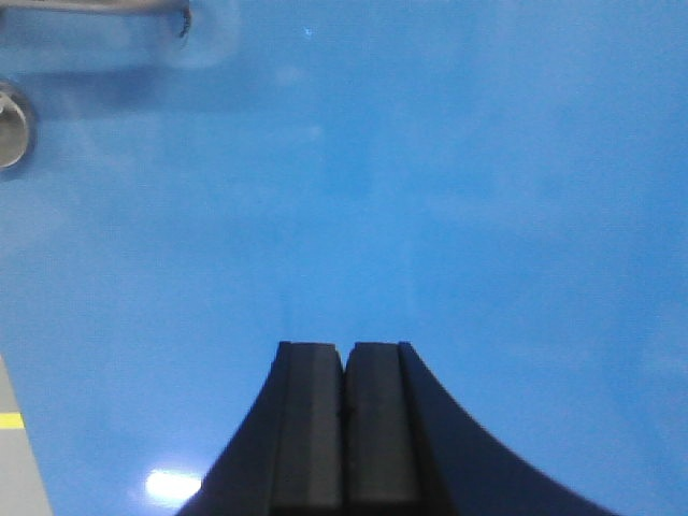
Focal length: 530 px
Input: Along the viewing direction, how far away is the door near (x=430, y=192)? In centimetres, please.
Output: Roughly 35.0 cm
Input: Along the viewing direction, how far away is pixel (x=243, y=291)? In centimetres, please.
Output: Roughly 38.3 cm
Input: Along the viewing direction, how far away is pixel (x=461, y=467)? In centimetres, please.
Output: Roughly 7.3 cm
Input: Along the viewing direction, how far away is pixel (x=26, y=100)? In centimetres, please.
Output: Roughly 33.2 cm
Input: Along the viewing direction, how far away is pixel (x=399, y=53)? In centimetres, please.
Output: Roughly 31.9 cm
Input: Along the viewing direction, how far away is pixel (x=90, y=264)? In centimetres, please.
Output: Roughly 37.9 cm
